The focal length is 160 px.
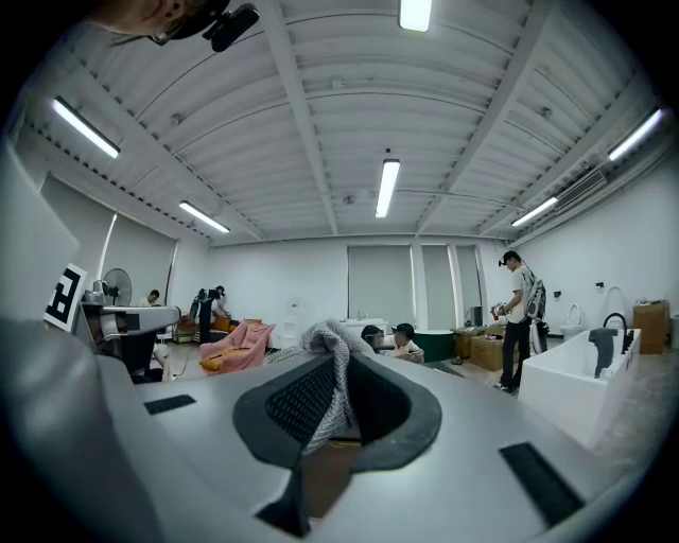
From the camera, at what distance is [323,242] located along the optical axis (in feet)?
12.266

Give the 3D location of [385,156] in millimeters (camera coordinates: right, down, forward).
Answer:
(551, -1462, 1707)

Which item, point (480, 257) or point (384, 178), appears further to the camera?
point (480, 257)

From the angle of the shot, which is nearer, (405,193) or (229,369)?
(229,369)

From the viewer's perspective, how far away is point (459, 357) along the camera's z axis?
2.300m

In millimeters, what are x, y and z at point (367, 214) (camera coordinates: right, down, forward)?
(529, -1187, 3115)

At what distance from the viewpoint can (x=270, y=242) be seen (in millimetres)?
3831

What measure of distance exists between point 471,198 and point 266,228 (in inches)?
171.39

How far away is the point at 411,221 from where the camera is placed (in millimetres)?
3281

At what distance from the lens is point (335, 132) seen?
139.6 cm

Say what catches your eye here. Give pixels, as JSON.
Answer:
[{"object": "cloth", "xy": [341, 371]}]

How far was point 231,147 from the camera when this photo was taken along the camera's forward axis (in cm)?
142.0

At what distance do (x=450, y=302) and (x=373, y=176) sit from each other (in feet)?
10.442

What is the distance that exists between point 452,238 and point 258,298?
4.995 m

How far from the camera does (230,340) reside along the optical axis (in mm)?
1645

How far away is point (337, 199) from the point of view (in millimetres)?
2653

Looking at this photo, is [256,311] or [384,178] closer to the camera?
[384,178]

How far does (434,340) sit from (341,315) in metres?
1.934
